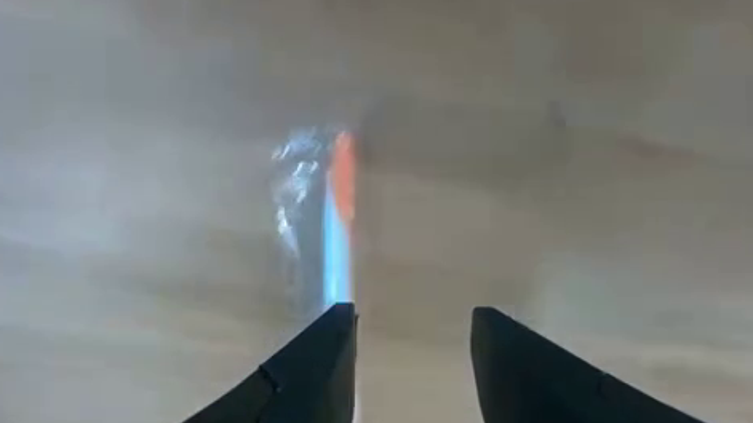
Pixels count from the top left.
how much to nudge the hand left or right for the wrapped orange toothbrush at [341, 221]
1.7 centimetres to the left
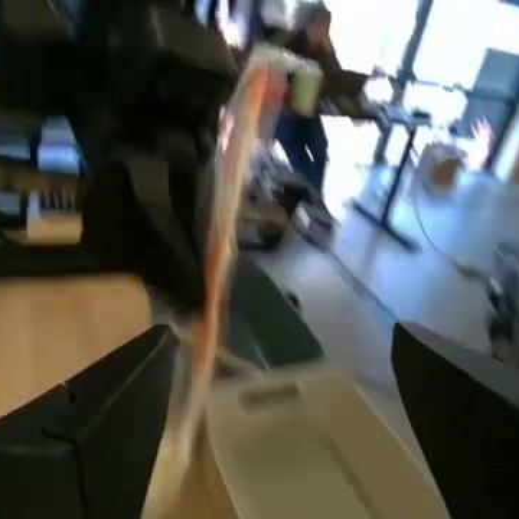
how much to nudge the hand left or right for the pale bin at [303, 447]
4.1 centimetres to the right
